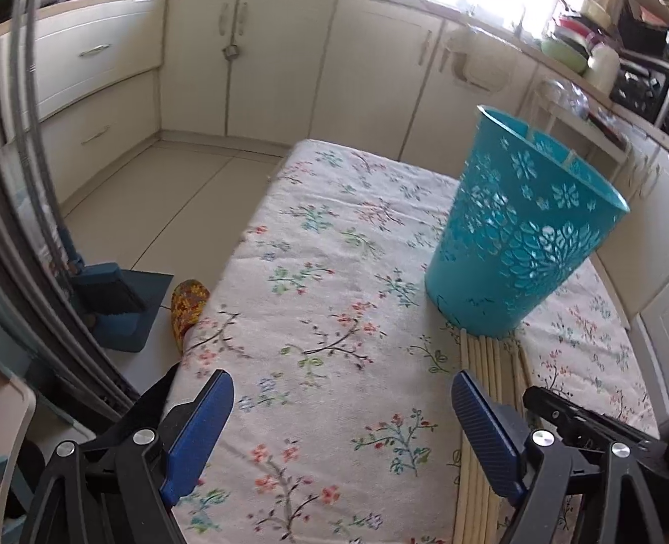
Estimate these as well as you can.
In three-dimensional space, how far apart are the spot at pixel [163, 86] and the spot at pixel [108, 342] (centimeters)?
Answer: 112.0 centimeters
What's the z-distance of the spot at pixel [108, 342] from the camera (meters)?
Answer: 0.545 meters
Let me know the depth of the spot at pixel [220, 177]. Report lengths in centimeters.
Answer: 109.8 centimeters
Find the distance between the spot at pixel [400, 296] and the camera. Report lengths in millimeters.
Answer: 256 millimeters
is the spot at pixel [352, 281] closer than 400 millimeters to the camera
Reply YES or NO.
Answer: YES
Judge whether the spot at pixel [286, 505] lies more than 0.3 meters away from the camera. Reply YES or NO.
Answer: NO
